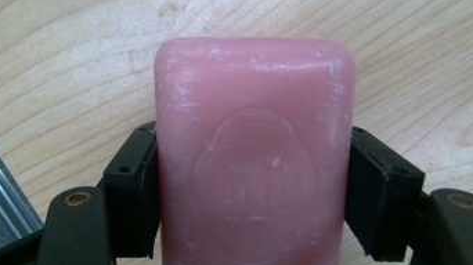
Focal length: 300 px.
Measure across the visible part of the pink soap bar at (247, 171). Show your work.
Physical span ~ 5.2 cm
Opposite edges: (161, 171), (346, 171)
Span in the image = 346 - 161 = 185 px
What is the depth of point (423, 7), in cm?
10.8
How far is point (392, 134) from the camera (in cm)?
11.8
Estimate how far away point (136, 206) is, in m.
0.074
